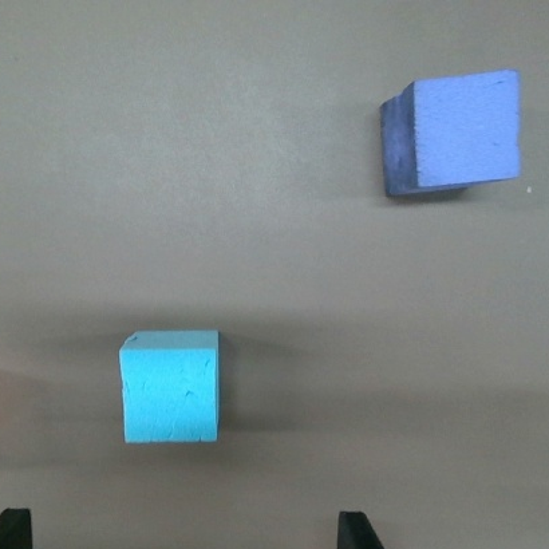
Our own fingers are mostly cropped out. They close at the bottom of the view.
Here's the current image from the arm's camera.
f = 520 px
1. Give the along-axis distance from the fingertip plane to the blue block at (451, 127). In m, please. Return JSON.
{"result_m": 0.143}
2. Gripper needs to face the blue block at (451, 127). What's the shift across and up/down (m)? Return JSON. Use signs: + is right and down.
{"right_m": 0.142, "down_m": -0.163}
